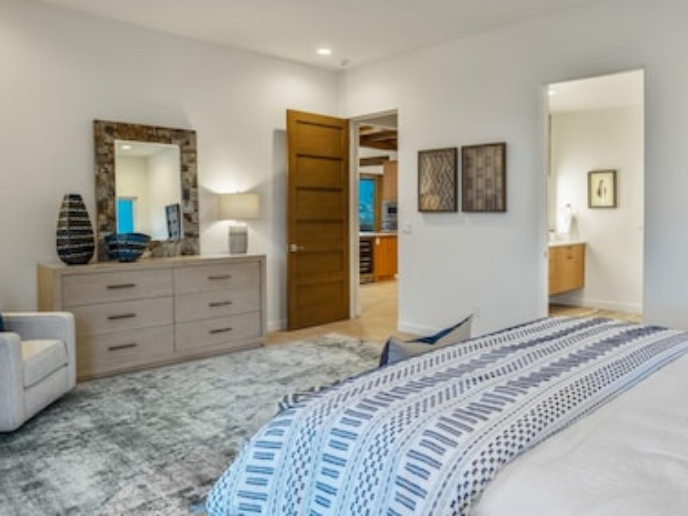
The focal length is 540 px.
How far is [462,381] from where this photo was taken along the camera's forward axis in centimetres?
168

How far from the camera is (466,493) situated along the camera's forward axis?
1.23 meters

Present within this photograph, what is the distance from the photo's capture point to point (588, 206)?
669 cm

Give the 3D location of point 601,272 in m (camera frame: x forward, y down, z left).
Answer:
(6.60, 0.19, -3.30)

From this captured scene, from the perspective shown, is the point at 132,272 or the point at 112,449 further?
the point at 132,272

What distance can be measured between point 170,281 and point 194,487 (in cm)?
231

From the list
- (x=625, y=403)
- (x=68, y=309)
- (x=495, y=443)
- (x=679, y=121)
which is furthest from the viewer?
(x=68, y=309)

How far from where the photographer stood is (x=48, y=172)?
457cm

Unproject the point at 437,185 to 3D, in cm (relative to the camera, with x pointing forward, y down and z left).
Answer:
(515, -71, -92)

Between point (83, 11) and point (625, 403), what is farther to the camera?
point (83, 11)

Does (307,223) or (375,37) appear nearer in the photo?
(375,37)

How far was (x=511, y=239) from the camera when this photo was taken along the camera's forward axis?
459 centimetres

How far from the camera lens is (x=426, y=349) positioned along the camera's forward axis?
2076mm

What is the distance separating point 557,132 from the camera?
6934 mm

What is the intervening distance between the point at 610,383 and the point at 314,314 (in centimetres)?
437

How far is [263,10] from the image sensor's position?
14.1ft

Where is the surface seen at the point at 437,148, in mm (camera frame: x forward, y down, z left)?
(5132, -1067, -916)

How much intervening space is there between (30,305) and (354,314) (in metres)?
3.08

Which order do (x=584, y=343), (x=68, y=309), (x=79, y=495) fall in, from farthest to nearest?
(x=68, y=309) > (x=79, y=495) > (x=584, y=343)

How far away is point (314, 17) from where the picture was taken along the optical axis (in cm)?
440

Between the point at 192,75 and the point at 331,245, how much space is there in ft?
7.16

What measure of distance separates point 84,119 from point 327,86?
98.9 inches

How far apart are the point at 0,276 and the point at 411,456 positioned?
4095 mm
